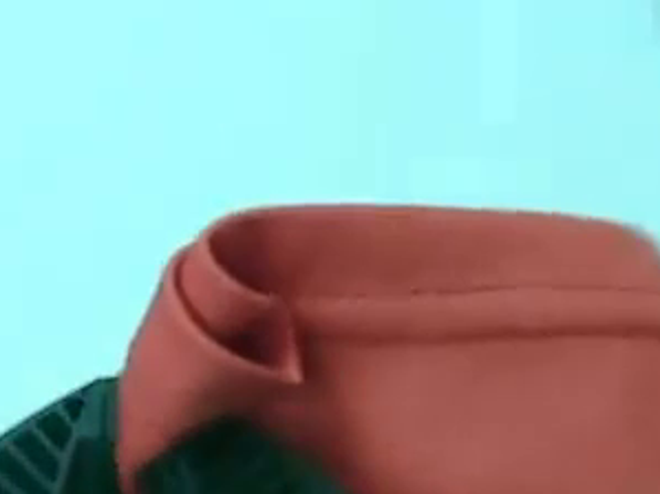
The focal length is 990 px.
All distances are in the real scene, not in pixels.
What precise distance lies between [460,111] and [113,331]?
0.700 ft

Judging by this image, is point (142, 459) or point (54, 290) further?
point (54, 290)

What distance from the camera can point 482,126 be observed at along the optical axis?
0.513 meters

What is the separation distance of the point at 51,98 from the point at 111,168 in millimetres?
47

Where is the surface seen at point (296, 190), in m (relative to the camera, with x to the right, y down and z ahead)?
(-0.017, -0.029, 0.514)

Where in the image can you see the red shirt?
[486, 406]

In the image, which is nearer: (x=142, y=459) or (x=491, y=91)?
(x=142, y=459)

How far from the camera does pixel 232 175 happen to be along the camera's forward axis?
1.671ft

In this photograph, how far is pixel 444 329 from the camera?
146 millimetres

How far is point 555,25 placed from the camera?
0.503 metres

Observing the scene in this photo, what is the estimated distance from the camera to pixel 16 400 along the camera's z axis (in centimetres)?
53.0

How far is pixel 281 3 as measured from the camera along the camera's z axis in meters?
0.489

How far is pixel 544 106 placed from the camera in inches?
20.19

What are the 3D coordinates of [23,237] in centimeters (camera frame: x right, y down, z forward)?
(-16.1, -0.5, 50.8)

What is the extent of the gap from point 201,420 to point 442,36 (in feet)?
1.324

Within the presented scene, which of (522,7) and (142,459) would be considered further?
(522,7)

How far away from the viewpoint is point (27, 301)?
51.7cm

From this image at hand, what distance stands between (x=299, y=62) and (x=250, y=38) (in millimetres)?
27
